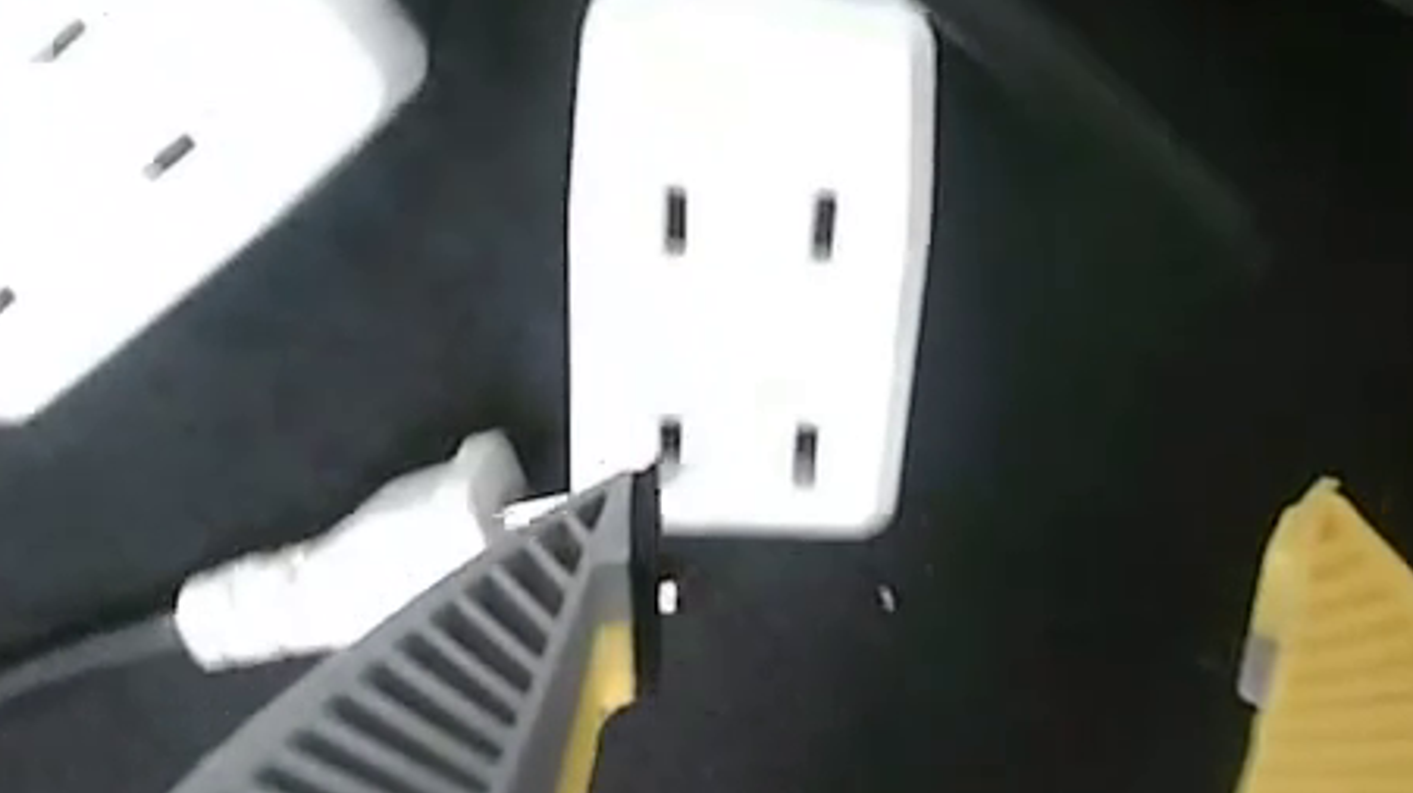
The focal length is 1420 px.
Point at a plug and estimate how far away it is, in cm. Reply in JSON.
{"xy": [311, 597], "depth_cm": 14.4}
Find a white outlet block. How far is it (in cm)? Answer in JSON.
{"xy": [750, 189], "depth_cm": 11.2}
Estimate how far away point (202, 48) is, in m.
0.113
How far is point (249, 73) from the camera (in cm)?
11.4
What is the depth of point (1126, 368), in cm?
14.3
